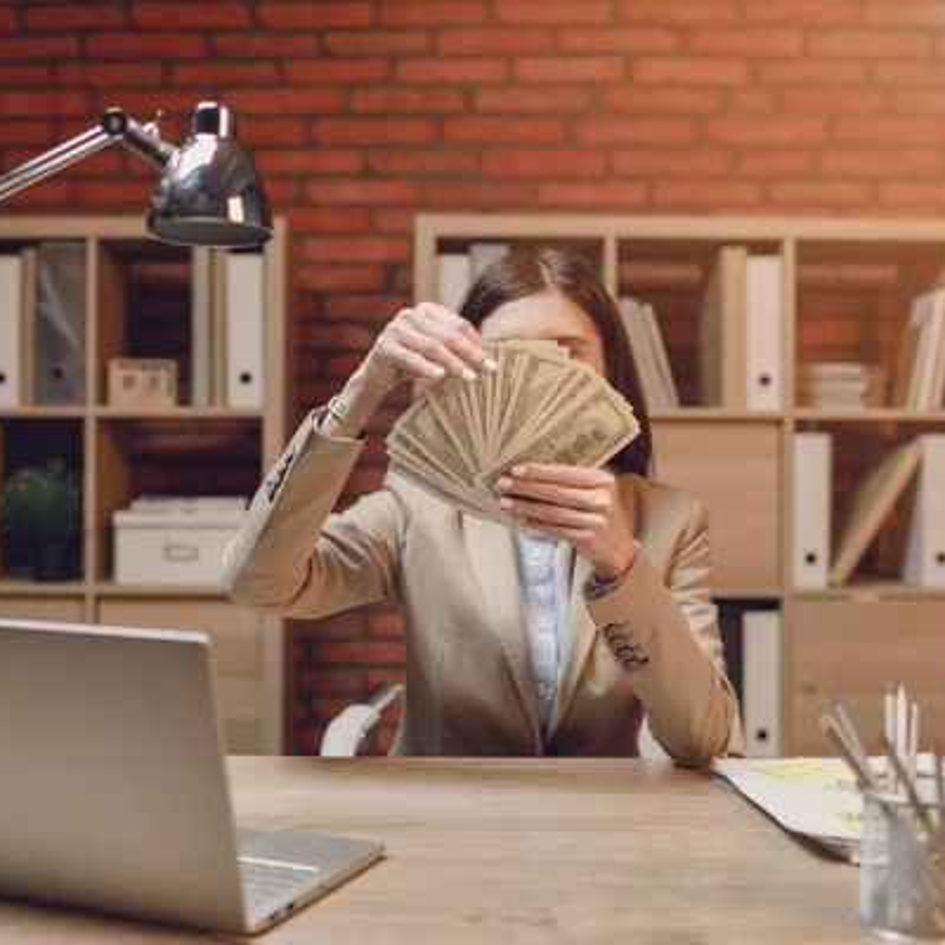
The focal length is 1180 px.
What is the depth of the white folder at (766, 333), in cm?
258.8
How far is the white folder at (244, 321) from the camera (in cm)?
261.1
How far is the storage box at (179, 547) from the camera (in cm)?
260.7
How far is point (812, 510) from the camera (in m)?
2.586
